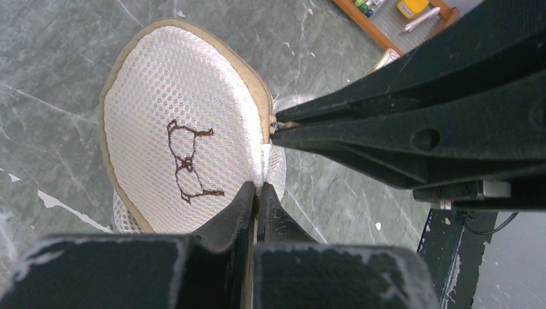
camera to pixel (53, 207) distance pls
roughly 26.8 centimeters

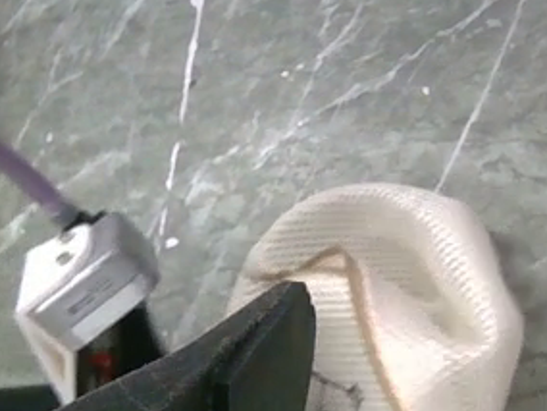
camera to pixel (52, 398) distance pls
roughly 37.7 centimeters

